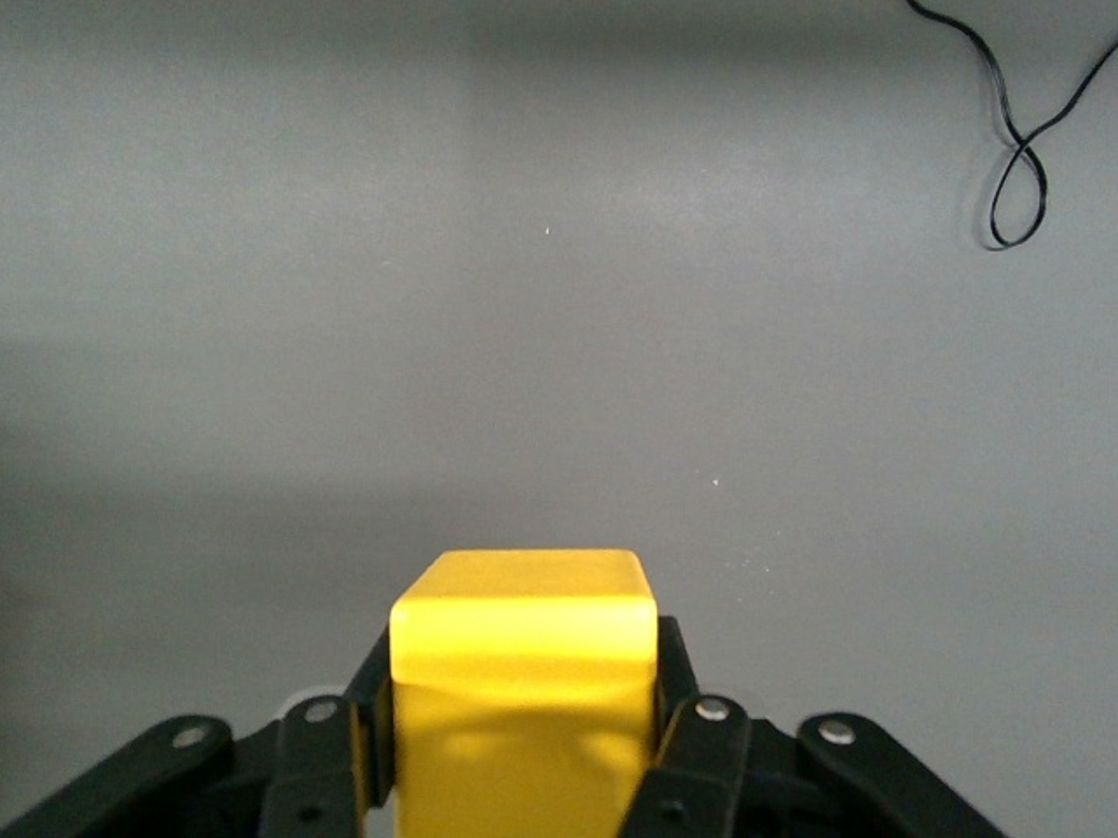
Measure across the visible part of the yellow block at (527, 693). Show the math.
Actual size: about 4.8 cm
Opposite edges: (393, 693), (652, 693)
Size in the image = 652 - 393 = 259 px
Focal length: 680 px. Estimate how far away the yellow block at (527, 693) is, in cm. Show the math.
Depth = focal length * actual size / size in the image = 680 * 4.8 / 259 = 12.6 cm
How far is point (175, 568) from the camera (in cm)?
56.0
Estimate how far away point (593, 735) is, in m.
0.125
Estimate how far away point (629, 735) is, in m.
0.125
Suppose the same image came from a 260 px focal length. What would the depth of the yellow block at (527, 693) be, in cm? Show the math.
Depth = focal length * actual size / size in the image = 260 * 4.8 / 259 = 4.8 cm
